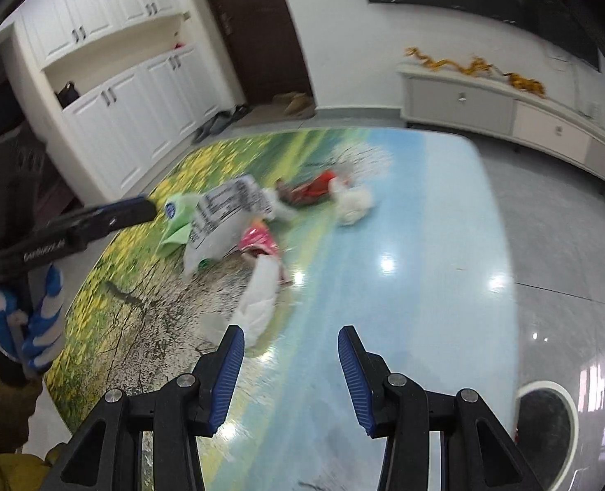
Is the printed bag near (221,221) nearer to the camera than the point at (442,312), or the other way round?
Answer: The point at (442,312)
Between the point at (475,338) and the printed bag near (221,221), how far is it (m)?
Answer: Roughly 0.250 m
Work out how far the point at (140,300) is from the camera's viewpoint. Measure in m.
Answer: Roughly 0.254 m
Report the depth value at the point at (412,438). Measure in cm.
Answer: Roughly 4.7 cm
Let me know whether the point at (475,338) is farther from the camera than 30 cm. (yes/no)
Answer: No
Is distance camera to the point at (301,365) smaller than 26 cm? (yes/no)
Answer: Yes
